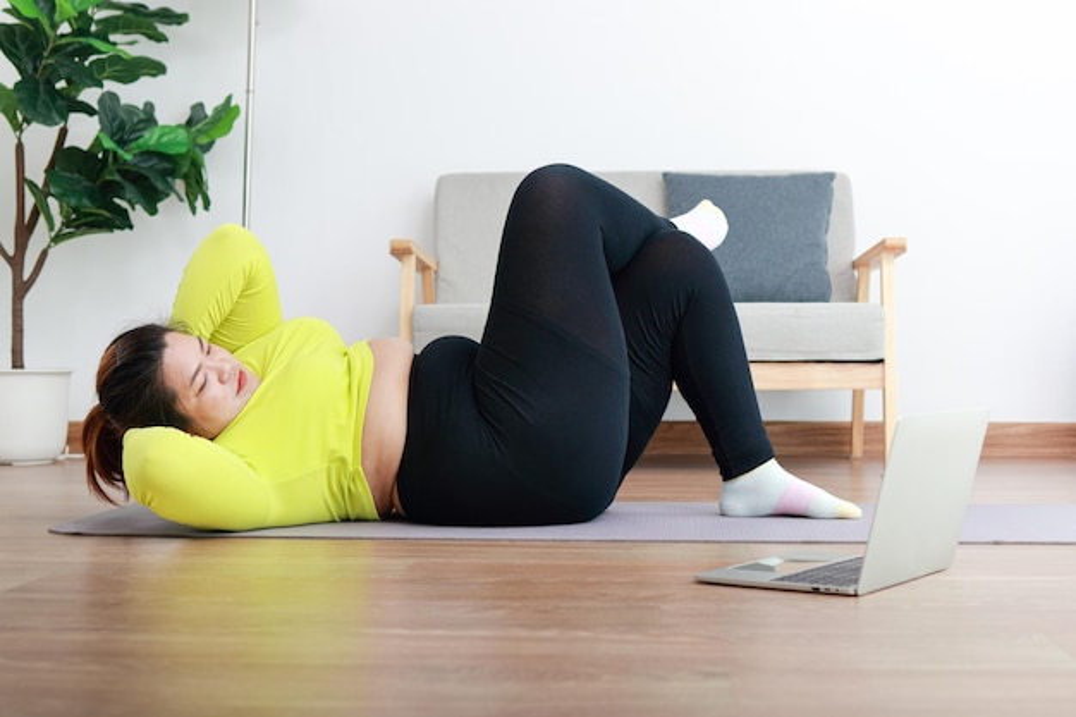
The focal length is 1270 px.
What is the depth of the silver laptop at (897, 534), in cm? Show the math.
Edge pixels: (756, 588), (985, 412)
Actual span ≈ 34.1 cm
Span in the image = √((985 - 756)² + (588 - 412)²) = 289 px
Distance = focal length × actual span / span in the image = 1270 × 34.1 / 289 = 149.9 cm
